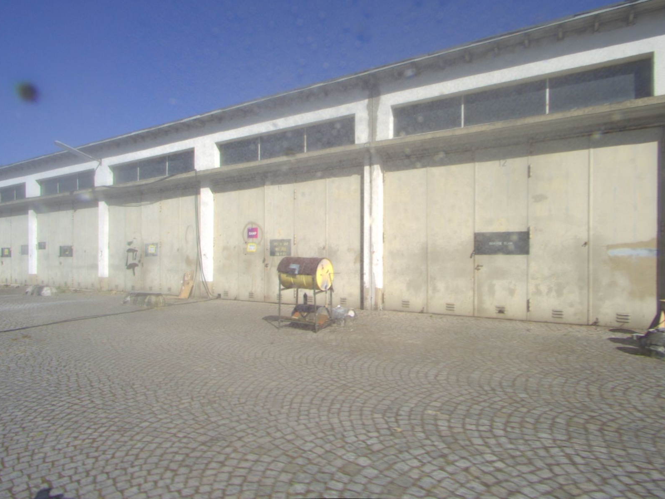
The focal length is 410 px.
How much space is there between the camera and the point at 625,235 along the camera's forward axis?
24.5ft

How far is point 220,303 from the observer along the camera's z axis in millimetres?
11946

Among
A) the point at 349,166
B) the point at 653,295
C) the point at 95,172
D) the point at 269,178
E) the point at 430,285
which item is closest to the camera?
the point at 653,295

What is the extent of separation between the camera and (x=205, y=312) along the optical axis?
1026 centimetres

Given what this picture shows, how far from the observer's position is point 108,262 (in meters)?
16.4

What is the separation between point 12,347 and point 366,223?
7.30 metres

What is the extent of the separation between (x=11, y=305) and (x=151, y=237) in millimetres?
4598

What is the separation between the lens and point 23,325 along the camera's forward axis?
8.54 meters

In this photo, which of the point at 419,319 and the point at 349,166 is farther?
the point at 349,166

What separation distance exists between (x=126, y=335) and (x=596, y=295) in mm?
8765

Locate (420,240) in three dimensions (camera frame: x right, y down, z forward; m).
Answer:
(2.06, -0.19, 9.54)

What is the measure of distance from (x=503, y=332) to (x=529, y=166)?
339 cm

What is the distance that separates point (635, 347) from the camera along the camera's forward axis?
20.0ft

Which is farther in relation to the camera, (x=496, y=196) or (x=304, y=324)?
(x=496, y=196)

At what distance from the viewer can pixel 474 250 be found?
888cm

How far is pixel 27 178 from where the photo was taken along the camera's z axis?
19984 millimetres

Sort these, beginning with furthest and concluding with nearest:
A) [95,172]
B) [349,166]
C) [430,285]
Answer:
[95,172] → [349,166] → [430,285]

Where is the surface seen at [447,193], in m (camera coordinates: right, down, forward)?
(2.59, -1.22, 9.21)

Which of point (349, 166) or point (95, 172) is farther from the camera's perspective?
point (95, 172)

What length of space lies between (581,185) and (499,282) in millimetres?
2382

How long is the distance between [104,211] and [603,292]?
16.8 meters

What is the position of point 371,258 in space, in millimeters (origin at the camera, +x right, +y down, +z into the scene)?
(975, 212, 10031)

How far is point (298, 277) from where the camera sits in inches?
296
